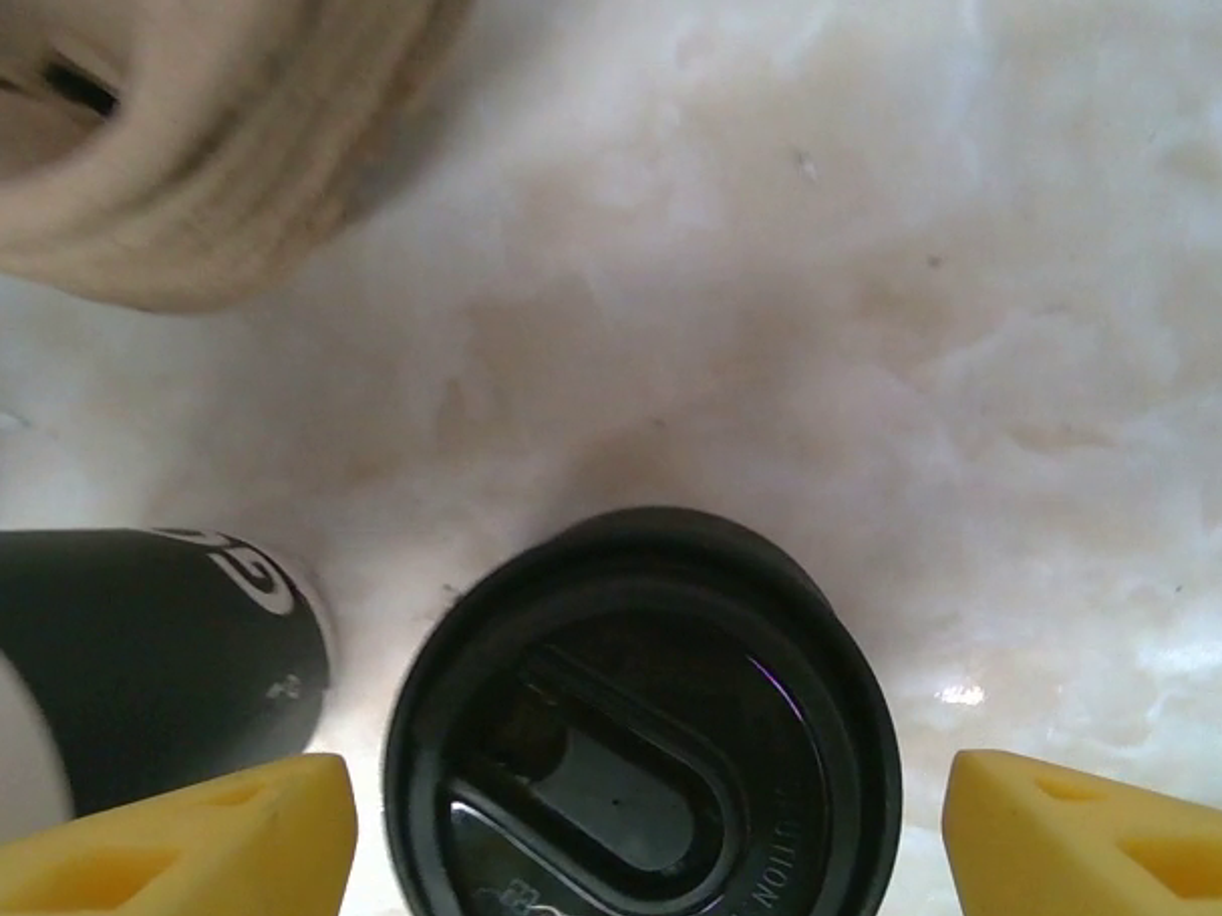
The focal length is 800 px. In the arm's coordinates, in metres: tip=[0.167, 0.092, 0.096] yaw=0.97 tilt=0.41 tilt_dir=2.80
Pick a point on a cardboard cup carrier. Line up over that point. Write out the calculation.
Cardboard cup carrier: pixel (202, 119)
Going straight down, the gripper lands at: (669, 708)
Error right in the picture ≈ -0.059 m
Error up in the picture ≈ 0.082 m
Picture right, in the arm's axes = (cos(yaw), sin(yaw)) = (cos(0.97), sin(0.97)) = (0.565, 0.825)
Picture up, in the arm's axes = (-sin(yaw), cos(yaw)) = (-0.825, 0.565)
Move = error right × picture right + error up × picture up = -0.059 × (0.565, 0.825) + 0.082 × (-0.825, 0.565) = (-0.101, -0.002) m
New position = tip + move = (0.167, 0.092) + (-0.101, -0.002) = (0.066, 0.090) m
Distance to move = √((-0.101)² + (-0.002)²) = 0.101 m
Lined up before moving (within 0.02 m)? 0.101 ≥ 0.02, so no
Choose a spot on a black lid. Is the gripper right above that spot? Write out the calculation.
Black lid: pixel (639, 735)
Going straight down, the gripper lands at: (669, 708)
Error right in the picture ≈ -0.004 m
Error up in the picture ≈ -0.004 m
Picture right, in the arm's axes = (cos(yaw), sin(yaw)) = (cos(0.97), sin(0.97)) = (0.565, 0.825)
Picture up, in the arm's axes = (-sin(yaw), cos(yaw)) = (-0.825, 0.565)
Move = error right × picture right + error up × picture up = -0.004 × (0.565, 0.825) + (-0.004) × (-0.825, 0.565) = (0.001, -0.006) m
New position = tip + move = (0.167, 0.092) + (0.001, -0.006) = (0.168, 0.086) m
Distance to move = √(0.001² + (-0.006)²) = 0.006 m
Lined up (within 0.02 m)? 0.006 < 0.02, so yes
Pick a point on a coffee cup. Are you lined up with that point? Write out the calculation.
Coffee cup: pixel (151, 655)
Going straight down, the gripper lands at: (669, 708)
Error right in the picture ≈ -0.080 m
Error up in the picture ≈ 0.008 m
Picture right, in the arm's axes = (cos(yaw), sin(yaw)) = (cos(0.97), sin(0.97)) = (0.565, 0.825)
Picture up, in the arm's axes = (-sin(yaw), cos(yaw)) = (-0.825, 0.565)
Move = error right × picture right + error up × picture up = -0.080 × (0.565, 0.825) + 0.008 × (-0.825, 0.565) = (-0.052, -0.061) m
New position = tip + move = (0.167, 0.092) + (-0.052, -0.061) = (0.115, 0.031) m
Distance to move = √((-0.052)² + (-0.061)²) = 0.080 m
Lined up (within 0.02 m)? 0.080 ≥ 0.02, so no
